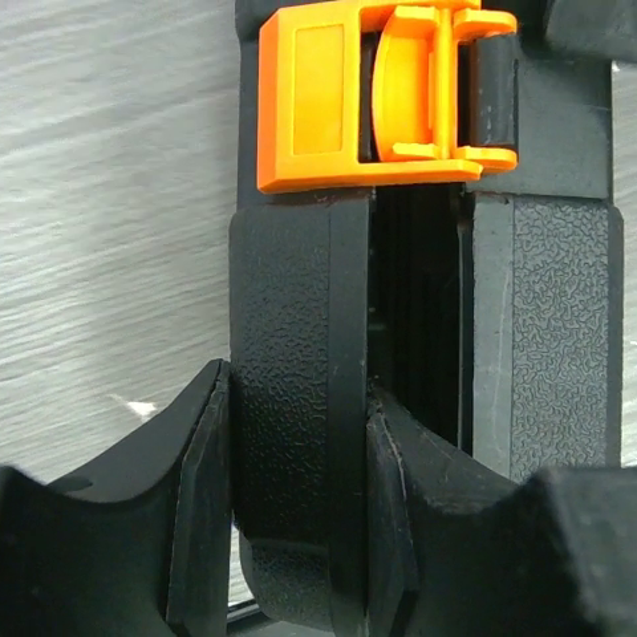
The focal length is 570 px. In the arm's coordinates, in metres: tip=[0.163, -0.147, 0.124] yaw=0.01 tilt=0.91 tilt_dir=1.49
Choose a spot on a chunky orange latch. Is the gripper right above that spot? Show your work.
Chunky orange latch: at (309, 92)
Spot straight below the gripper: (299, 390)
Gap right in the picture ≈ -0.001 m
Gap up in the picture ≈ 0.061 m
Picture right, in the arm's axes = (cos(yaw), sin(yaw)) = (cos(0.01), sin(0.01)) = (1.000, 0.010)
Picture up, in the arm's axes = (-sin(yaw), cos(yaw)) = (-0.010, 1.000)
Move = gap right × picture right + gap up × picture up = -0.001 × (1.000, 0.010) + 0.061 × (-0.010, 1.000) = (-0.002, 0.061) m
Goal = tip + move = (0.163, -0.147) + (-0.002, 0.061) = (0.161, -0.086) m
Length of the move = √((-0.002)² + 0.061²) = 0.061 m
Lined up (within 0.02 m)? 0.061 ≥ 0.02, so no
